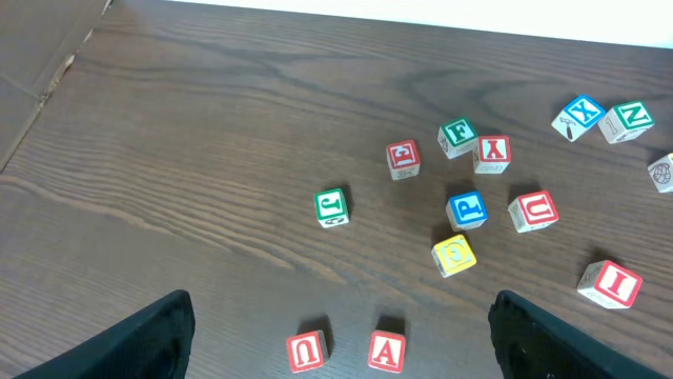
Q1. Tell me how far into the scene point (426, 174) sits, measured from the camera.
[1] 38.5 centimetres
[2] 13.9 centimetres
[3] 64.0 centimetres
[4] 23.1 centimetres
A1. 1

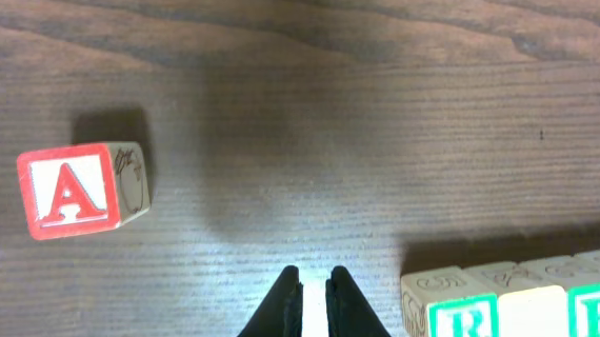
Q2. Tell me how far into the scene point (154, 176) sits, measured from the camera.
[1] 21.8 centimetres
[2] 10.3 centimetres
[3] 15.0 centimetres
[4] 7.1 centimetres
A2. 3

